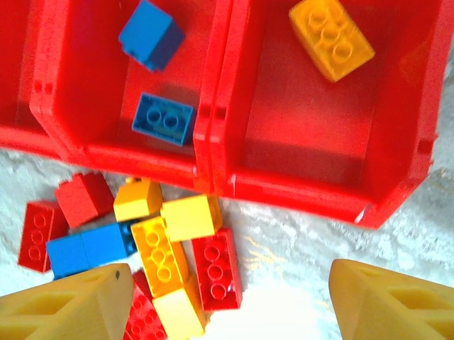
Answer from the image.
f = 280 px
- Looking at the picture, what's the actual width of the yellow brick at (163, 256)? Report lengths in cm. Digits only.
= 3.6
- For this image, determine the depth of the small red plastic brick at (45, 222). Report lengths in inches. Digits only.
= 10.2
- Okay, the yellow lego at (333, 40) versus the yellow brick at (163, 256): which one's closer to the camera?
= yellow lego
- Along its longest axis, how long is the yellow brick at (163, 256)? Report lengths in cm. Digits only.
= 6.3
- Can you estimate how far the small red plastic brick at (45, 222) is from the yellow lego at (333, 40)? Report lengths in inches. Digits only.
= 11.6
